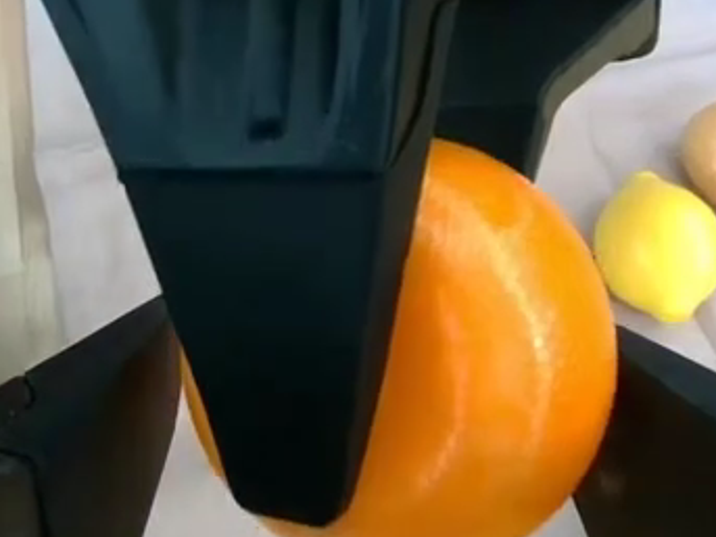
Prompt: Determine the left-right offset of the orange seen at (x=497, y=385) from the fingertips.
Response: right by 1.0 cm

